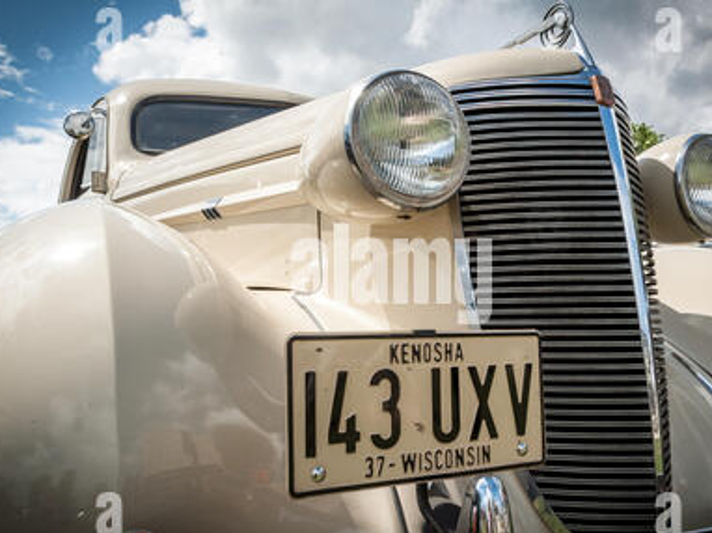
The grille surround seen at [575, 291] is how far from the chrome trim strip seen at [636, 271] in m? About 0.10 m, straight-line.
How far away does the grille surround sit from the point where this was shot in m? About 1.37 m from the camera.
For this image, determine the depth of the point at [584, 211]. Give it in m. Roughly 1.39 m from the viewpoint.
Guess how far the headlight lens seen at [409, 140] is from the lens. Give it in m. About 1.24 m from the camera.
